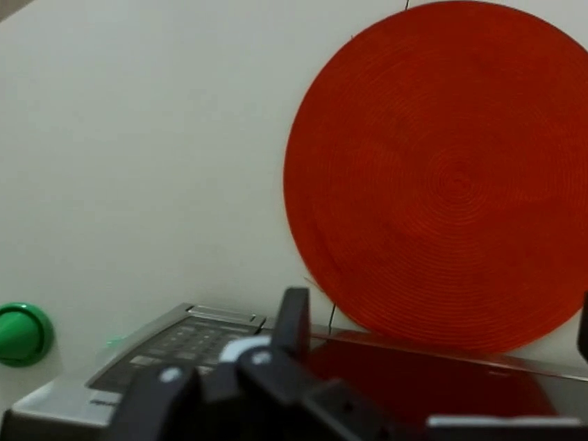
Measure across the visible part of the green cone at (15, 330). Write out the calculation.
Actual size ≈ 6.3 cm
Endpoints: (7, 364), (22, 303)
Size in the image = √((22 − 7)² + (364 − 303)²) = 63 px
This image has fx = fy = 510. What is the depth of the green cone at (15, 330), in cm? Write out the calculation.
Distance = focal length × actual size ÷ size in the image = 510 × 6.3 ÷ 63 = 51.0 cm
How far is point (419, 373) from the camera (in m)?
0.435
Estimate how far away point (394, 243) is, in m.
0.540
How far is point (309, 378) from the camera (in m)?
0.105
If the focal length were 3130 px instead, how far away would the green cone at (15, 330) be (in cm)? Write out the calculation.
Distance = focal length × actual size ÷ size in the image = 3130 × 6.3 ÷ 63 = 313.0 cm
